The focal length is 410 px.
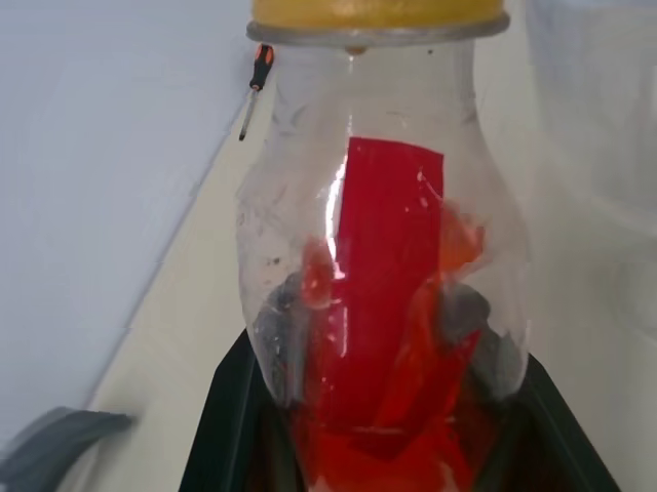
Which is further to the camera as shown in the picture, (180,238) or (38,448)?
(180,238)

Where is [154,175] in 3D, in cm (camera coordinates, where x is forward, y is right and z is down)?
(52.9, -23.0, -9.5)

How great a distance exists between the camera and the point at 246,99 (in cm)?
59.4

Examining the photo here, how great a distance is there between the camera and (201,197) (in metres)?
0.572

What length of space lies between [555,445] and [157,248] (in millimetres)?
553

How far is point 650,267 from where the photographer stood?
198 millimetres

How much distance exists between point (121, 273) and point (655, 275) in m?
0.528

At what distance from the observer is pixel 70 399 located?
0.463 m

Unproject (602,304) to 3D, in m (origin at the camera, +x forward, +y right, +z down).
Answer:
(0.202, 0.139, 0.029)

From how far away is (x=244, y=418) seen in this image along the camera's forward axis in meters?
0.060

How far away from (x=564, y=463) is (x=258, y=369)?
4.8 cm

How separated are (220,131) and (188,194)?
0.104 meters

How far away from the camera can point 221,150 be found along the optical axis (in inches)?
22.80

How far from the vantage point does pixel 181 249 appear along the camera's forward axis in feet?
1.772

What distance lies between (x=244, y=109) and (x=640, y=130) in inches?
19.42

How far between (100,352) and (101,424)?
0.450 feet

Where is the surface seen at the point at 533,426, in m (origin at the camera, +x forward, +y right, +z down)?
(0.065, 0.033, 0.029)

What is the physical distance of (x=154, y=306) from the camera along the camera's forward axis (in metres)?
0.515

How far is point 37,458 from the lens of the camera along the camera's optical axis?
0.339 meters
